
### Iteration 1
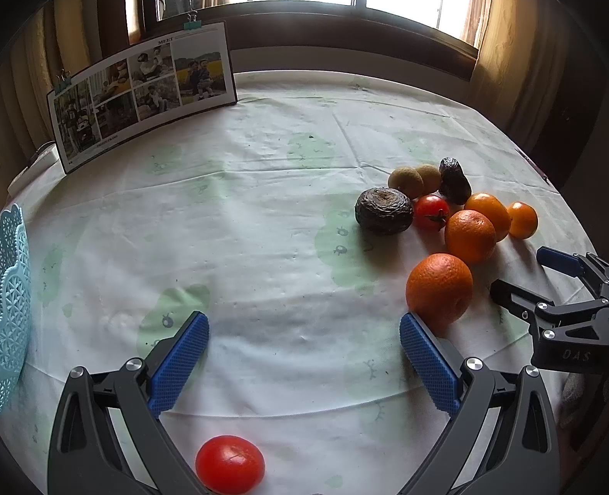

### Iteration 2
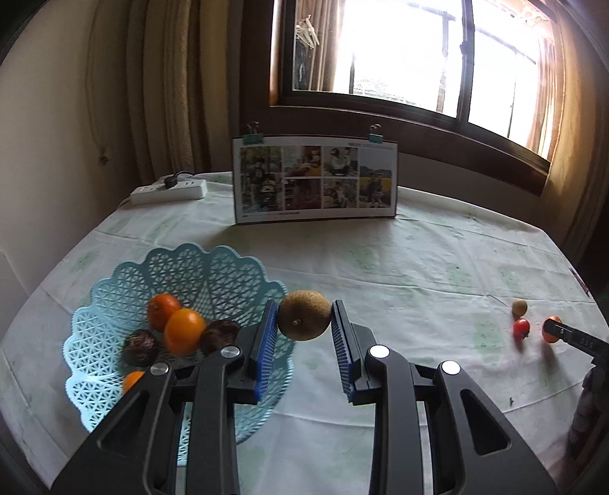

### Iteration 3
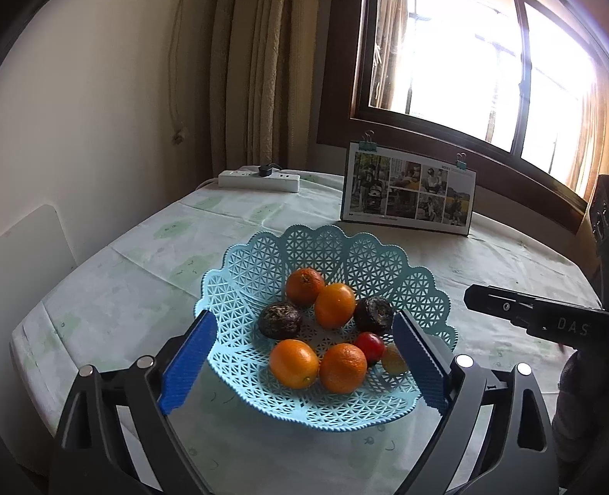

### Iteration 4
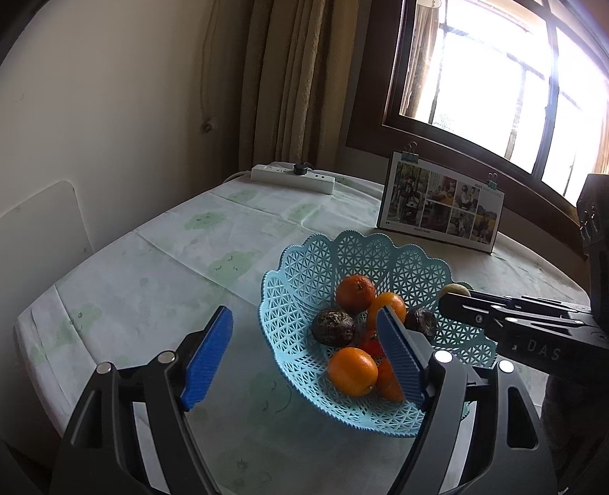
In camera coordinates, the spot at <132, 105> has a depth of 16 inches.
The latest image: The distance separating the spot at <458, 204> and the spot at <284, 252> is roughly 15 inches.
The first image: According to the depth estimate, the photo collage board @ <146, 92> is 9 inches from the camera.
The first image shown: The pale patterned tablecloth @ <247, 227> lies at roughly 6 inches from the camera.
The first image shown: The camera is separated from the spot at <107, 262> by 5 inches.
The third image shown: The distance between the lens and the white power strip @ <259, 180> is 20 inches.
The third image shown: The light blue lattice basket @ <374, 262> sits 10 inches from the camera.
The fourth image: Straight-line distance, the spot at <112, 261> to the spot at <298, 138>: 26 inches.
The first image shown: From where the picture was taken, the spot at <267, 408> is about 4 inches away.
